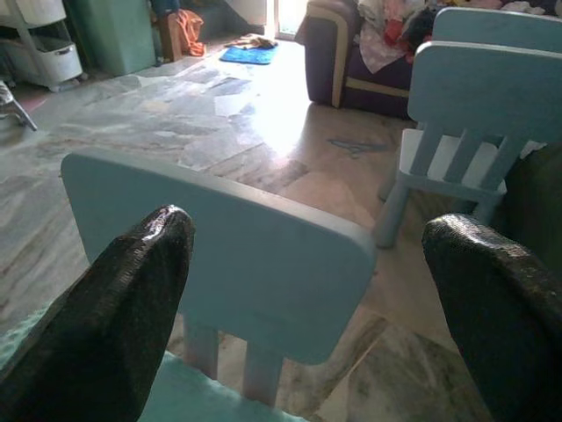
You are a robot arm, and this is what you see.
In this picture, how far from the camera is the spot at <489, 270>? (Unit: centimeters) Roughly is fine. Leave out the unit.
7

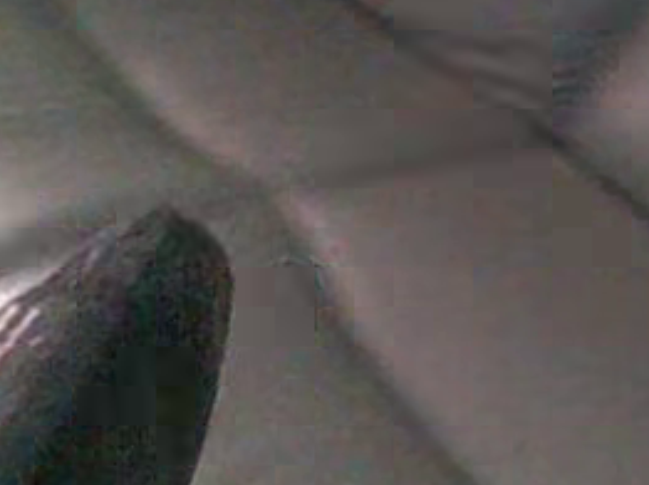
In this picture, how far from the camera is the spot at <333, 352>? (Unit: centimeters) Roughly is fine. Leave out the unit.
67

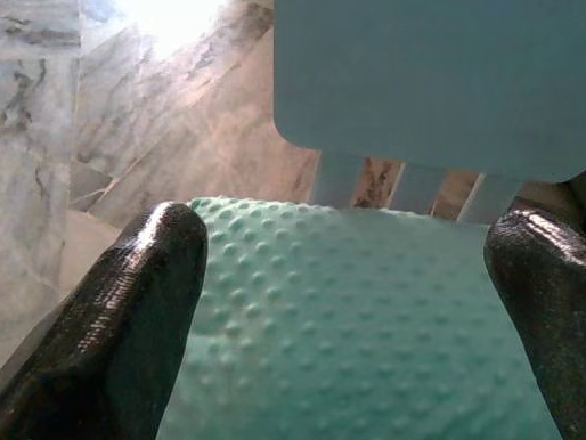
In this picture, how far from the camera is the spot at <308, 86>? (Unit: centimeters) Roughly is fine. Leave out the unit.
41

